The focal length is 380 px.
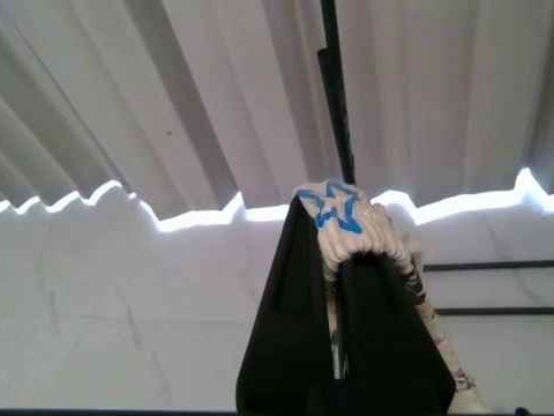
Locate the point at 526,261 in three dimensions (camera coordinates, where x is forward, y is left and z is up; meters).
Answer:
(1.049, -0.715, -0.154)

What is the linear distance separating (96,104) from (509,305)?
134.8 centimetres

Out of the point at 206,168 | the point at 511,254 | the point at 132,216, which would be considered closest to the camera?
the point at 511,254

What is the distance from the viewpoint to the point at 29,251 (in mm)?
1591

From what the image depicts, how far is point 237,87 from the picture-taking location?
3.654 ft

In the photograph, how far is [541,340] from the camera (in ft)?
2.970

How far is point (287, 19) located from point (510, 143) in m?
0.715

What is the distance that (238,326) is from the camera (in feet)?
3.768

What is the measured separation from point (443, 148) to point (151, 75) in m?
0.881

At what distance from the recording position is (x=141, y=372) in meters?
1.117

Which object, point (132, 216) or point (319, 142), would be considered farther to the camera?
point (132, 216)

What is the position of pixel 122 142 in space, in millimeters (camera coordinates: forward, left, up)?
(1296, 523, 221)

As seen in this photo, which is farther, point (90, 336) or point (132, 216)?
point (132, 216)

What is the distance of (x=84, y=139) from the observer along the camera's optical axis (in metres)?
1.550

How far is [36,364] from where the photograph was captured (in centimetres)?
121.8

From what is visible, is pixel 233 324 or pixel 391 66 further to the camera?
pixel 233 324

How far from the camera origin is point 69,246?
1559mm

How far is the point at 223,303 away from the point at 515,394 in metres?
0.822

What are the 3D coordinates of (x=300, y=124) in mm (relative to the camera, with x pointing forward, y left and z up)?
(1166, -74, 258)

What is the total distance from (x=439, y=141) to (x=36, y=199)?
1.770 meters

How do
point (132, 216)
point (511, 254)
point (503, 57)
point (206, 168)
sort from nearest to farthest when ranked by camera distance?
point (503, 57)
point (511, 254)
point (206, 168)
point (132, 216)

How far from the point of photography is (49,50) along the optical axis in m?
1.093

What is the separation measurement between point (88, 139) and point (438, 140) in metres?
1.307
